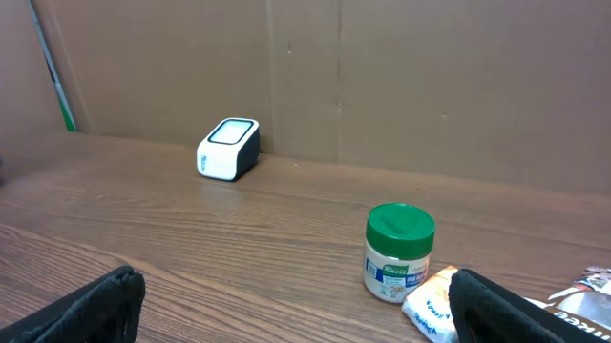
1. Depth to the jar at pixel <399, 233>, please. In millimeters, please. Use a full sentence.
Seen from the camera, the jar at pixel <399, 233> lies at a depth of 290 mm.
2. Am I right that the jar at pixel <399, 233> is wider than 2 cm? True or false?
True
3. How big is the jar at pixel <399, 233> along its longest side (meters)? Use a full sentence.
The estimate for the length of the jar at pixel <399, 233> is 0.101 m.
